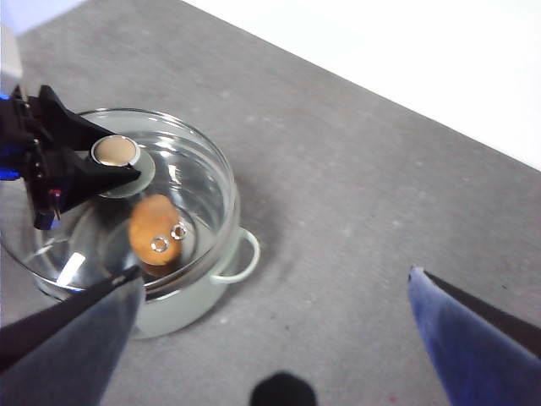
how far do I still have to push forward to be even with the pot @ (229, 270)
Round it.

About 0.27 m.

Which way must you shift to be aligned with the orange-brown potato @ (151, 228): left or right?

Left.

The lid @ (198, 169), left or right of the fingertips, and how much? Round it.

Left 0.10 m.

what's the forward distance to the lid @ (198, 169) from the fingertips along the approach axis
Round it.

About 0.37 m.

